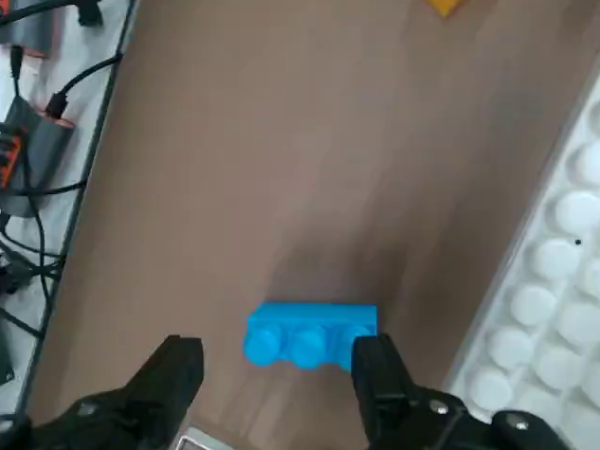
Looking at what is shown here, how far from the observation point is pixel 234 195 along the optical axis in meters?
0.306

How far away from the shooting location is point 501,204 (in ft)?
0.861

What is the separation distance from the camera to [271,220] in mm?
301

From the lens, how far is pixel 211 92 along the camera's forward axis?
0.303 meters

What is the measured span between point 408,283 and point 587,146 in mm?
144

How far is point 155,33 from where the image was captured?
1.016ft

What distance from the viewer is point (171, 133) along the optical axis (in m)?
0.314

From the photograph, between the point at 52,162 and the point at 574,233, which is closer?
the point at 574,233

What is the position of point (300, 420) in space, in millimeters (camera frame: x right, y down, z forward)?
(1, 167, 310)

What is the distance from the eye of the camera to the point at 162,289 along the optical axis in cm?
32.7

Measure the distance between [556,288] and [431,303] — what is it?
8.2cm

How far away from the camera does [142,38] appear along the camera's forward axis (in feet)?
1.026

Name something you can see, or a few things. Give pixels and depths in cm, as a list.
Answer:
- loose blue block (310, 333): 24.6 cm

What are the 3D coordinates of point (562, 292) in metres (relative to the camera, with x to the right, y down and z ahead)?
(0.170, 0.044, 0.233)

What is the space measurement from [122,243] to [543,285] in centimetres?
33.3

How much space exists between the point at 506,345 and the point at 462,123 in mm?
156

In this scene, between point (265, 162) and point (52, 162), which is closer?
point (265, 162)

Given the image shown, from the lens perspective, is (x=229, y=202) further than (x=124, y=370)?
No
